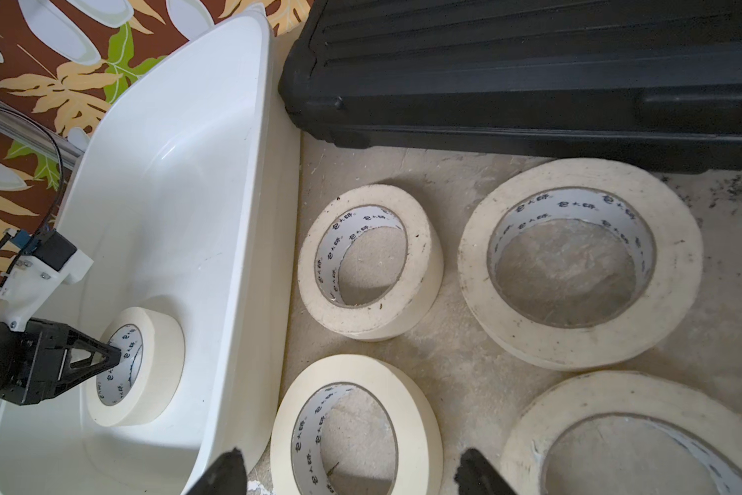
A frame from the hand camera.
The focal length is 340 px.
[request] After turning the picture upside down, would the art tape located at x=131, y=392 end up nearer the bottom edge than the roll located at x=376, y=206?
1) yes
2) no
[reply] 2
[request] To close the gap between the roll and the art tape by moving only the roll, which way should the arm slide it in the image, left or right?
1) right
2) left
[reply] 2
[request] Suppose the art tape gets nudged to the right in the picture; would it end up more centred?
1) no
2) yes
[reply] 2
